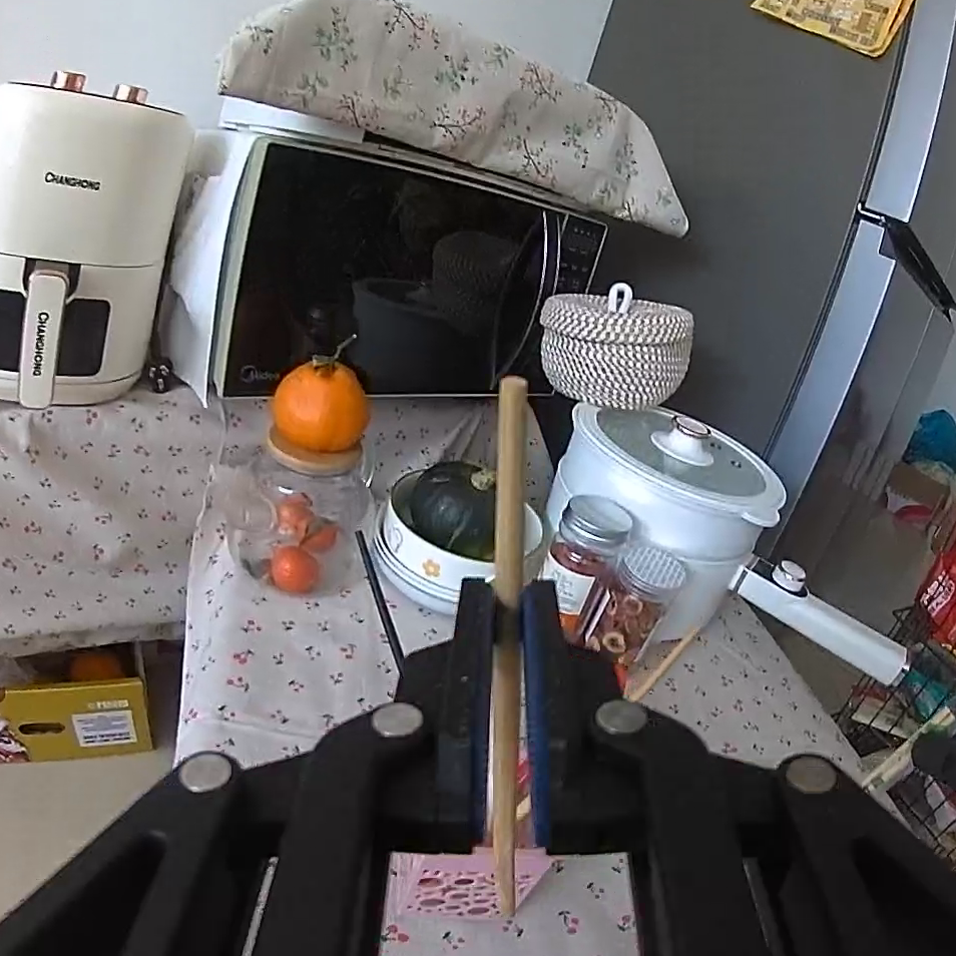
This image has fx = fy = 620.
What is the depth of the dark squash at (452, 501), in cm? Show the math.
Real span ≈ 8.5 cm
Opposite edges: (450, 551), (454, 461)
Apparent span = √((454 − 450)² + (551 − 461)²) = 90 px
Distance = focal length × real span ÷ apparent span = 620 × 8.5 ÷ 90 = 58.6 cm
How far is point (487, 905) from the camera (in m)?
0.28
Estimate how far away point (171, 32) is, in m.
0.56
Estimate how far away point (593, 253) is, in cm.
74.1
